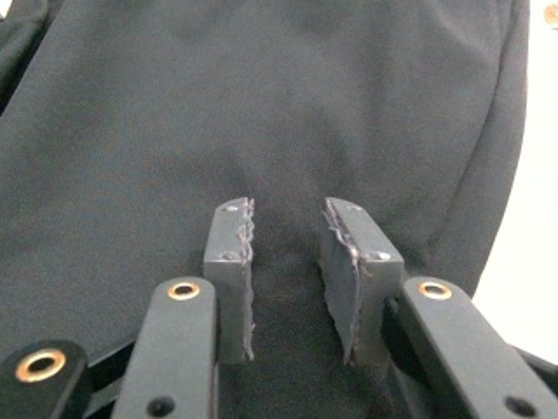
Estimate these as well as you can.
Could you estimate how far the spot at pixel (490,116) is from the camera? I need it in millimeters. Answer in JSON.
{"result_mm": 156}

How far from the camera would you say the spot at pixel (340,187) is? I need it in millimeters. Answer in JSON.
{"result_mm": 138}

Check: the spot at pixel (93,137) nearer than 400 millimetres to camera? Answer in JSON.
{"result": true}

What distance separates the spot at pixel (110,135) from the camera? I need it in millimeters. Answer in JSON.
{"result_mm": 160}

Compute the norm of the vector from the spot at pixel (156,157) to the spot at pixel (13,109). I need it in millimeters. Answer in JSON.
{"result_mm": 64}

